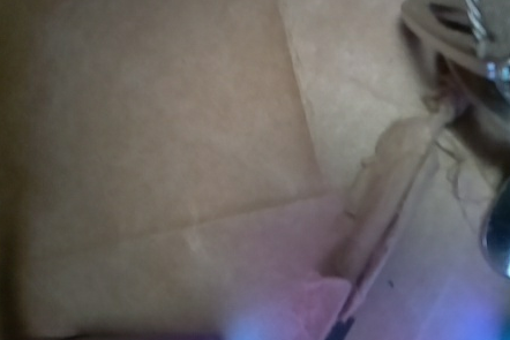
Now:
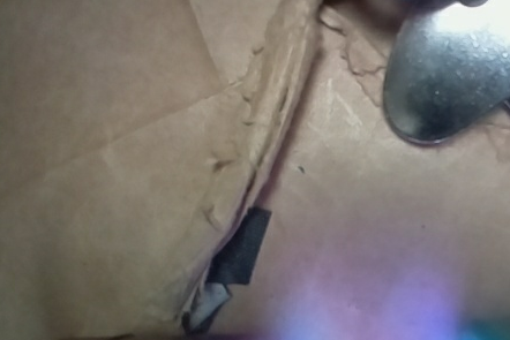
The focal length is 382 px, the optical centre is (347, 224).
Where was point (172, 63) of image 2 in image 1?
[272, 155]
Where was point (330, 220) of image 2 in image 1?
[411, 336]
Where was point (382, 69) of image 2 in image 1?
[487, 200]
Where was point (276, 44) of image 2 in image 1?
[389, 162]
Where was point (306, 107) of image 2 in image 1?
[405, 224]
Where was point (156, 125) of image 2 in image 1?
[247, 216]
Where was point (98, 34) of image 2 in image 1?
[191, 104]
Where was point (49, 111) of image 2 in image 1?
[126, 175]
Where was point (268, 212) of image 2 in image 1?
[350, 319]
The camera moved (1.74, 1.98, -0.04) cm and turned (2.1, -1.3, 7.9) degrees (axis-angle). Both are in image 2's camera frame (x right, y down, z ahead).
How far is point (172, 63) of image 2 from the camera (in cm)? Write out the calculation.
In image 1: (272, 155)
Lens distortion: too large to triangulate
Depth by eye ~ 6.2 cm
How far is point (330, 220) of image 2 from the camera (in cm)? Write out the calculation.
In image 1: (411, 336)
Lens distortion: small
Corrected for the turn = (411, 336) rotated by (-2.1, 1.3, -7.9) degrees = (437, 341)
Disparity in y = 341 - 220 = 121 px
Pixels from centre = 341 - 224 = 117 px
Depth = (focal length * move down - pixels from centre * move ahead) / disparity = (382 * 1.98 - 117 * (-0.04)) / 121 = (756.36 - (-4.68)) / 121 = 761.04 / 121 = 6.3 cm
